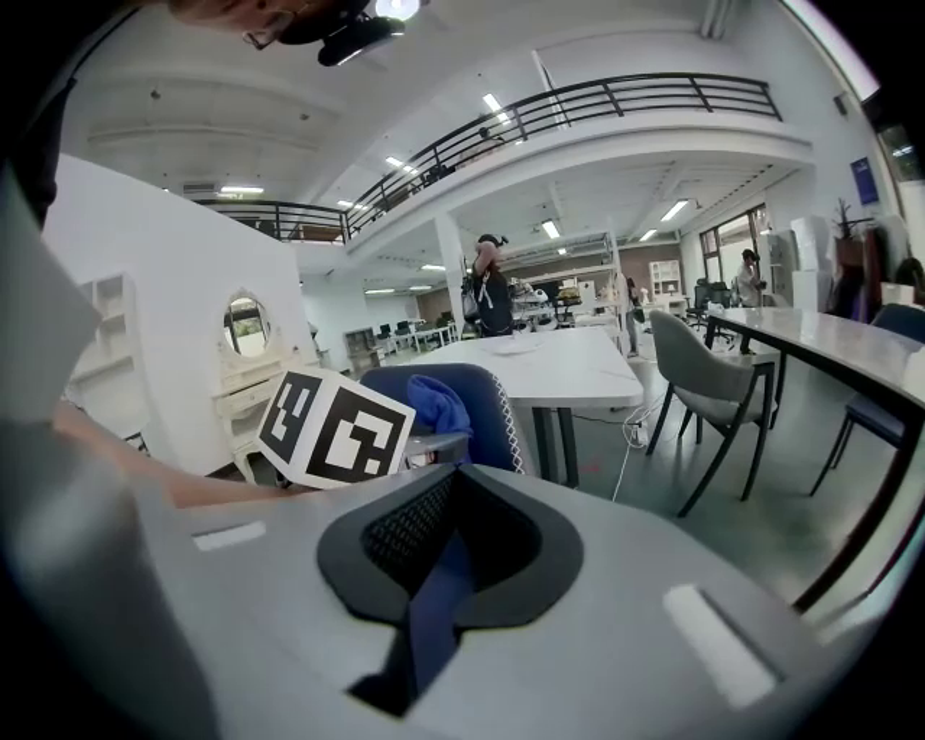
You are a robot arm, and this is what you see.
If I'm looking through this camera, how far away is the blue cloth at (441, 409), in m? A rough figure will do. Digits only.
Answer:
0.26
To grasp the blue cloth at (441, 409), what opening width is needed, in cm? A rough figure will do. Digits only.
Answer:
5
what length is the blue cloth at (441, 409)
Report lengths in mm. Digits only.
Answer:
99
